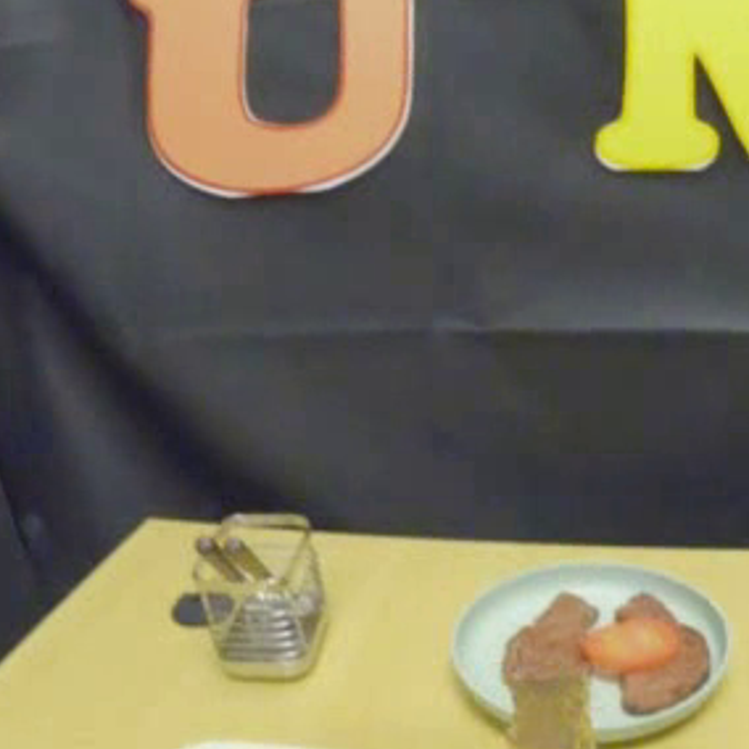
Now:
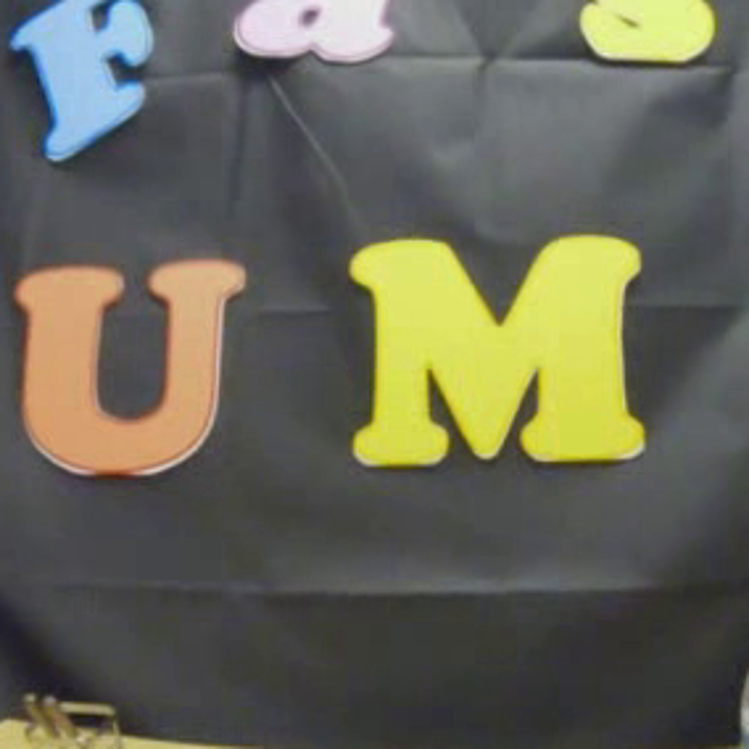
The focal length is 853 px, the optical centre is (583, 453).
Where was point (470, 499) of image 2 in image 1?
[744, 216]
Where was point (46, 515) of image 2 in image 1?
[187, 254]
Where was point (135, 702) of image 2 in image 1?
[318, 483]
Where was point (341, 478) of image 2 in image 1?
[580, 185]
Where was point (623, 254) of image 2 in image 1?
out of view
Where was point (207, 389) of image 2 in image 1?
[396, 81]
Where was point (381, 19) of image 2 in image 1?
out of view
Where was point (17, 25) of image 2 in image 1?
out of view
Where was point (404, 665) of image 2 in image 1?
[658, 426]
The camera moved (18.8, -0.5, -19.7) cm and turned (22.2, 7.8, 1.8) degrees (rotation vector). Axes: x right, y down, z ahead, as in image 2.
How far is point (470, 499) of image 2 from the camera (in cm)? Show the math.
In image 1: (744, 216)
Lens distortion: too large to triangulate
Depth by eye: about 104.6 cm
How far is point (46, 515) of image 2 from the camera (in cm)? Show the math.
In image 1: (187, 254)
Lens distortion: too large to triangulate
Depth by eye: about 95.3 cm
